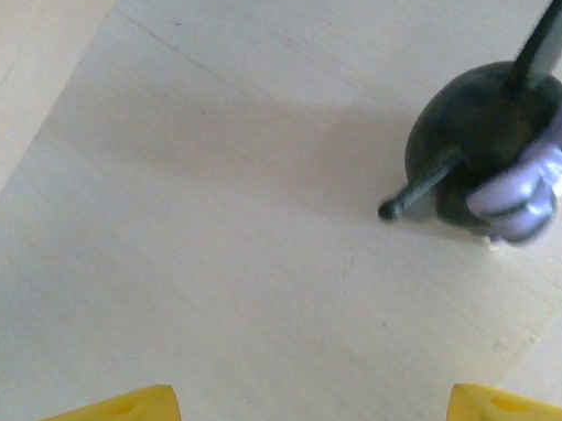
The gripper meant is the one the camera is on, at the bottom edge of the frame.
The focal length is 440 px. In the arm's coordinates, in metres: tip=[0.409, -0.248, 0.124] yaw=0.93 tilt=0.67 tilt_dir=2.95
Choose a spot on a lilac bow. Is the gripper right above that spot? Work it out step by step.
Lilac bow: pixel (515, 190)
Going straight down, the gripper lands at: (355, 380)
Gap right in the picture: about 0.042 m
Gap up in the picture: about 0.041 m
Picture right, in the arm's axes = (cos(yaw), sin(yaw)) = (cos(0.93), sin(0.93)) = (0.598, 0.802)
Picture up, in the arm's axes = (-sin(yaw), cos(yaw)) = (-0.802, 0.598)
Move = gap right * picture right + gap up * picture up = 0.042 * (0.598, 0.802) + 0.041 * (-0.802, 0.598) = (-0.008, 0.058) m
Target = tip + move = (0.409, -0.248) + (-0.008, 0.058) = (0.401, -0.190) m
Length of the move = sqrt((-0.008)^2 + 0.058^2) = 0.059 m
Lined up (within 0.02 m)? 0.059 >= 0.02, so no
